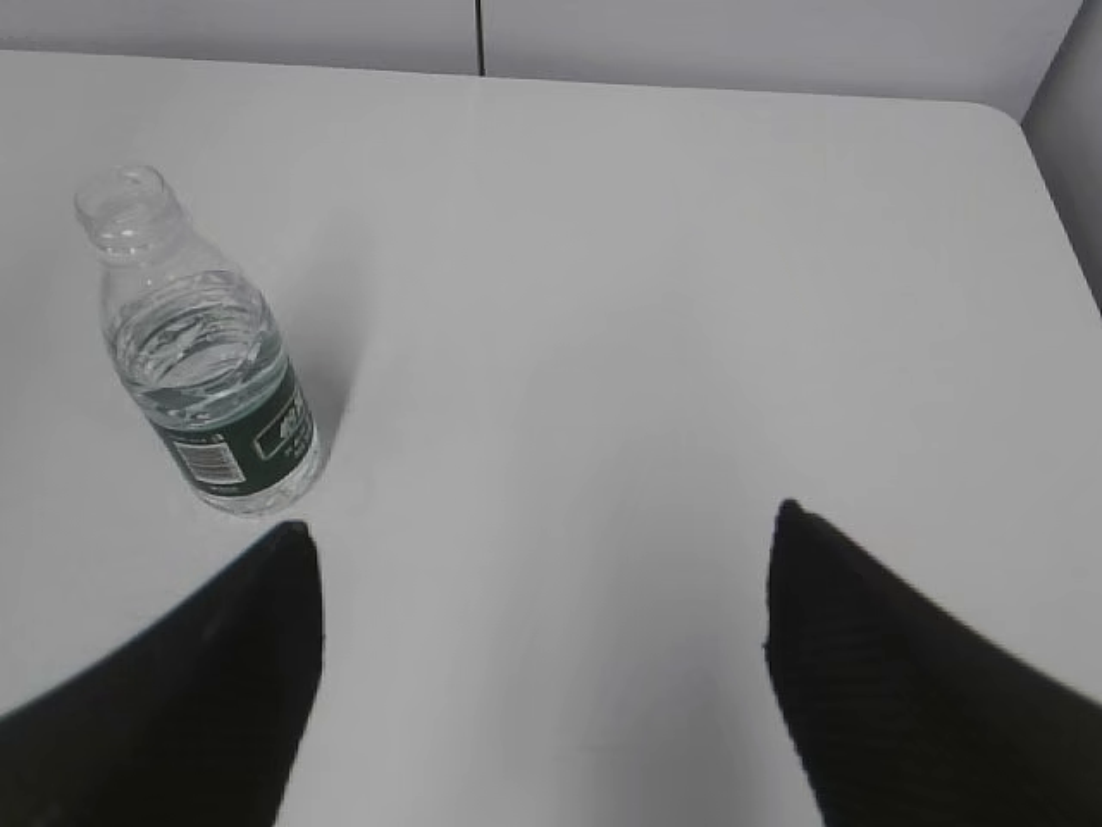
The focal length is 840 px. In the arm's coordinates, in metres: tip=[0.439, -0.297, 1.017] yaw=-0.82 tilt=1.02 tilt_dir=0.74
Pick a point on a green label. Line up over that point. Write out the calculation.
Green label: at (238, 457)
Going straight down, the gripper lands at: (529, 809)
Error right in the picture ≈ -0.120 m
Error up in the picture ≈ 0.125 m
Picture right, in the arm's axes = (cos(yaw), sin(yaw)) = (cos(-0.82), sin(-0.82)) = (0.682, -0.731)
Picture up, in the arm's axes = (-sin(yaw), cos(yaw)) = (0.731, 0.682)
Move = error right * picture right + error up * picture up = -0.120 * (0.682, -0.731) + 0.125 * (0.731, 0.682) = (0.010, 0.173) m
Goal = tip + move = (0.439, -0.297) + (0.010, 0.173) = (0.449, -0.124) m
Distance to move = sqrt(0.010^2 + 0.173^2) = 0.173 m
Already lined up (within 0.02 m)? 0.173 >= 0.02, so no
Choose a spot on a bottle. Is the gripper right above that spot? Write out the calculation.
Bottle: at (197, 352)
Going straight down, the gripper lands at: (529, 809)
Error right in the picture ≈ -0.122 m
Error up in the picture ≈ 0.139 m
Picture right, in the arm's axes = (cos(yaw), sin(yaw)) = (cos(-0.82), sin(-0.82)) = (0.682, -0.731)
Picture up, in the arm's axes = (-sin(yaw), cos(yaw)) = (0.731, 0.682)
Move = error right * picture right + error up * picture up = -0.122 * (0.682, -0.731) + 0.139 * (0.731, 0.682) = (0.018, 0.184) m
Goal = tip + move = (0.439, -0.297) + (0.018, 0.184) = (0.457, -0.113) m
Distance to move = sqrt(0.018^2 + 0.184^2) = 0.185 m
Lined up (within 0.02 m)? 0.185 >= 0.02, so no
